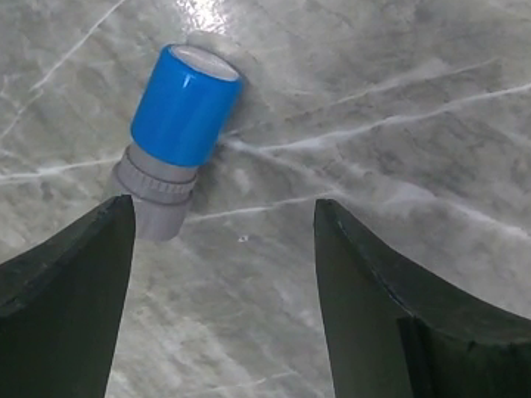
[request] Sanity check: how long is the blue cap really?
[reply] Best guess, 0.037 metres.
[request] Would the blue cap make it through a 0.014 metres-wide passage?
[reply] No
